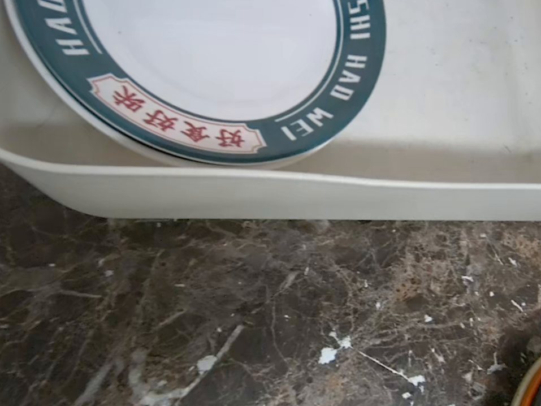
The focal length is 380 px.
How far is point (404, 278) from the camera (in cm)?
23.1
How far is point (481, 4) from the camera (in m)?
0.296
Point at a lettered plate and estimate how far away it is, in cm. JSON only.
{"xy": [196, 16], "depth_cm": 19.4}
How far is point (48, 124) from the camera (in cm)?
18.4
